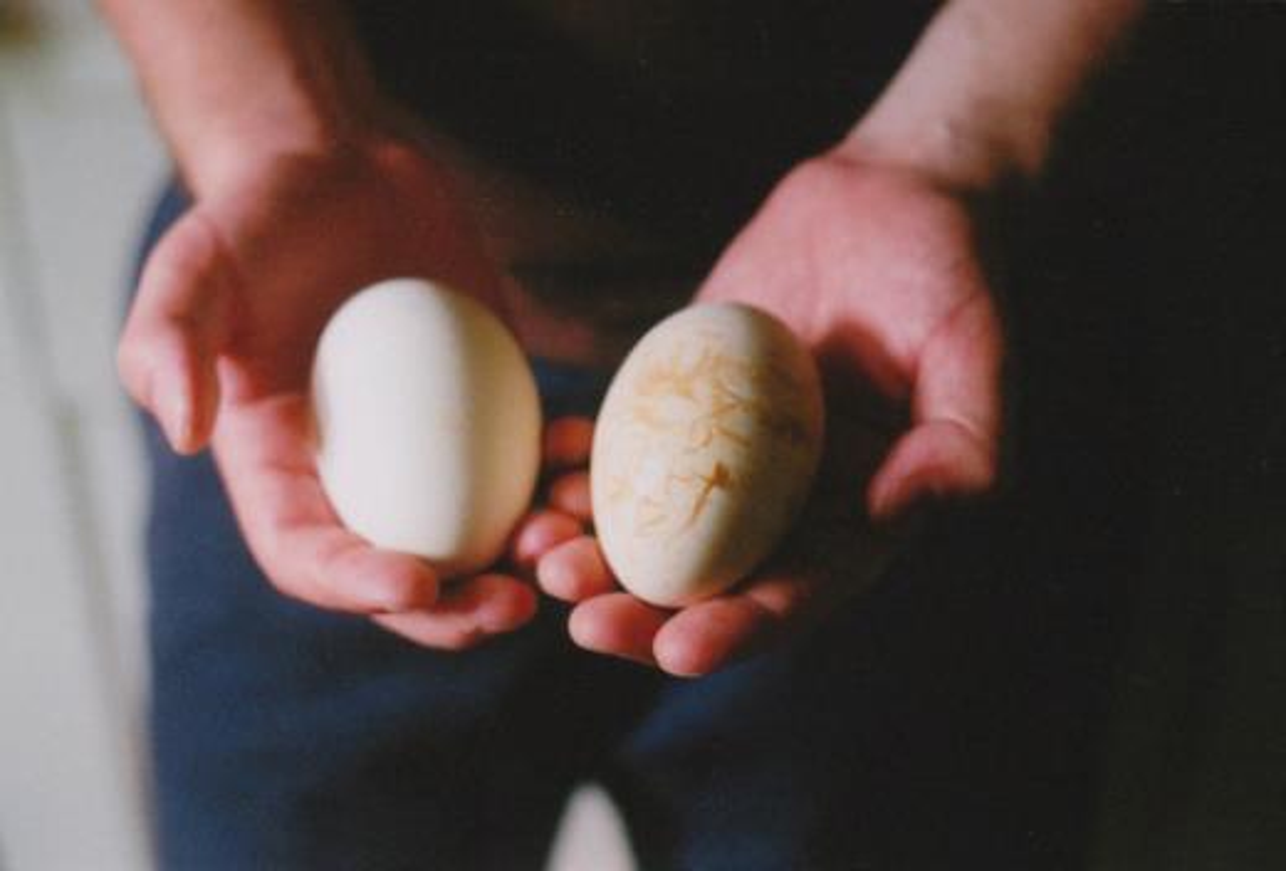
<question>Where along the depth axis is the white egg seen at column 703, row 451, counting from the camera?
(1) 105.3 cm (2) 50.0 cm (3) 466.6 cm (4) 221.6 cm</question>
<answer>2</answer>
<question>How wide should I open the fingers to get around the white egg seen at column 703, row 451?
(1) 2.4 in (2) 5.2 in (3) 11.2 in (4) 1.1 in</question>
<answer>1</answer>
